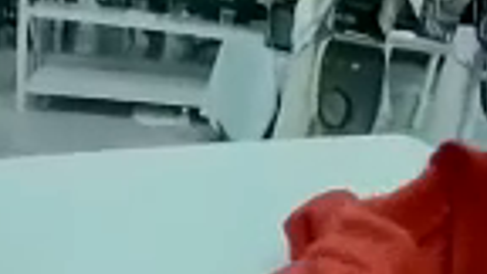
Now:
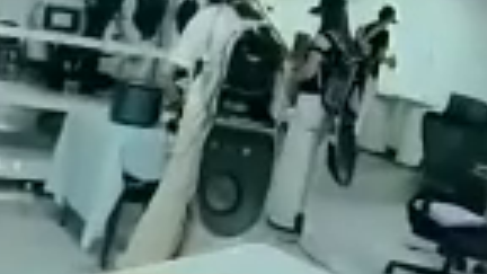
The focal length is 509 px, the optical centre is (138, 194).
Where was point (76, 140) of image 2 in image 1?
[230, 67]
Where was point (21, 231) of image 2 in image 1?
[176, 152]
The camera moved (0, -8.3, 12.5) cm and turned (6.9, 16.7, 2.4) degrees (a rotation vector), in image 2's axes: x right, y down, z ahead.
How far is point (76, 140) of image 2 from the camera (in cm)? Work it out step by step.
In image 1: (230, 67)
Lens distortion: small
Without the rotation = (230, 67) rotated by (-6.9, -16.7, -2.4) degrees = (76, 131)
Parallax in y = 131 − 140 = -9 px, too small to triangulate
Estimated depth ≈ 250.3 cm
